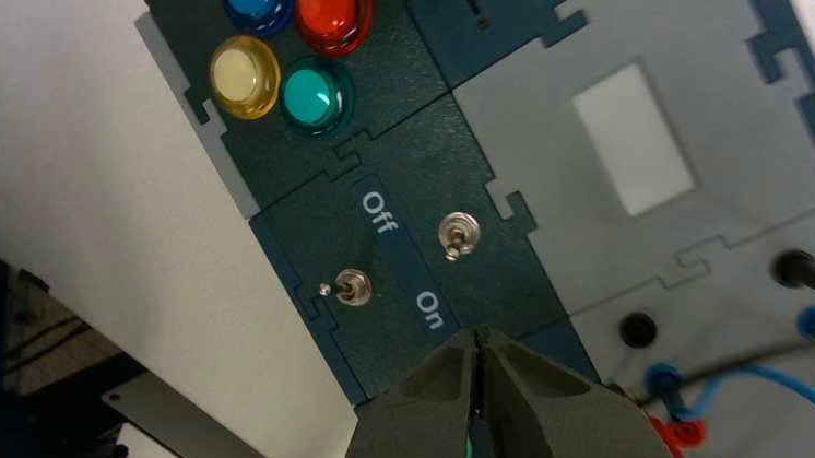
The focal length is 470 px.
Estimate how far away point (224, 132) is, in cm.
20.4
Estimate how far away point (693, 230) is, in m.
0.17
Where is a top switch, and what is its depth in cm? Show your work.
Location: (458, 232)
Edges: (452, 213), (467, 253)
Size in pixels = sqrt((467 - 452)^2 + (253 - 213)^2) = 43 px
True size ≈ 1.7 cm
Depth = focal length * true size / size in pixels = 470 * 1.7 / 43 = 18.6 cm
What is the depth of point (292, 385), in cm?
32.9
